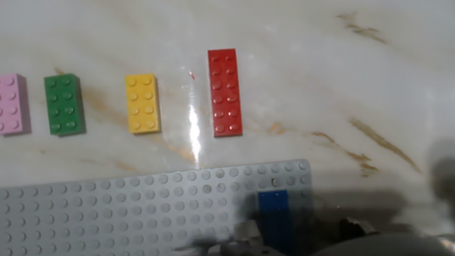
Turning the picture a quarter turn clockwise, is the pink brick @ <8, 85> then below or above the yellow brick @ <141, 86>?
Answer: above
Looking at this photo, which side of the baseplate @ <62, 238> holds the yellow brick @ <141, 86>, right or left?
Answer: right
